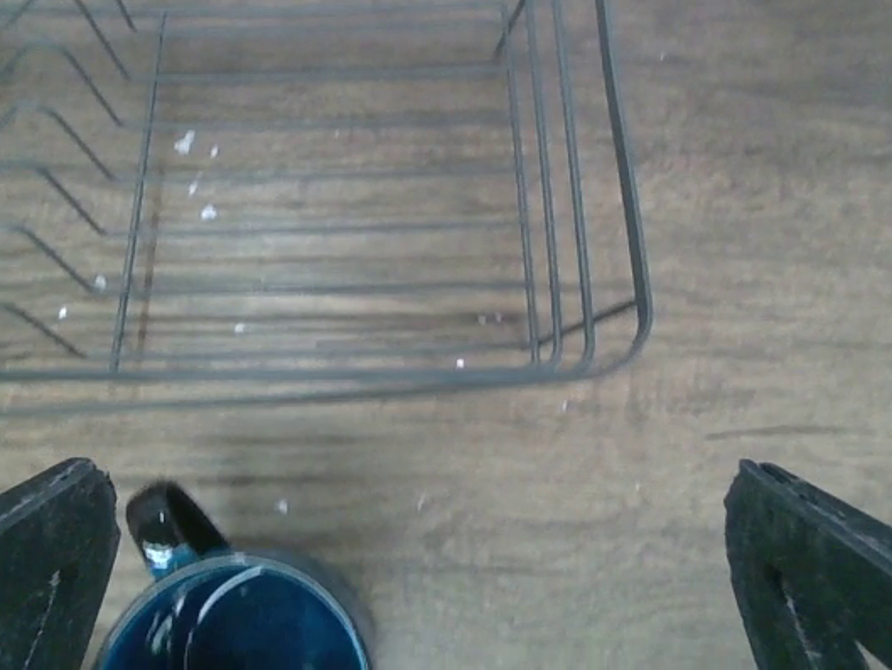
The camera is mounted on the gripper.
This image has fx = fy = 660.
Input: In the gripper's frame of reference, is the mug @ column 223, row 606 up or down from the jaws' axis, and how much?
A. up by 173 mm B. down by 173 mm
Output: B
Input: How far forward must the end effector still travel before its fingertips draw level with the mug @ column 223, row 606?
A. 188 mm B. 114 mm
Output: B
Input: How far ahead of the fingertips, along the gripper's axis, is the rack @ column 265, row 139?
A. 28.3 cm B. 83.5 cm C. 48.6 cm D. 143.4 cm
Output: A
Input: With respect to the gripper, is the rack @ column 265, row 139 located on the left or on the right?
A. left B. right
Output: A
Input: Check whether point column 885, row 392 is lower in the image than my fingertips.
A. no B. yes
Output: A
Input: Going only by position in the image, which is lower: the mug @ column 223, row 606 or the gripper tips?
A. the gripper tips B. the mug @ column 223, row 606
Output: B
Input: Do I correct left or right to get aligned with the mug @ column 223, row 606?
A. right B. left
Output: B
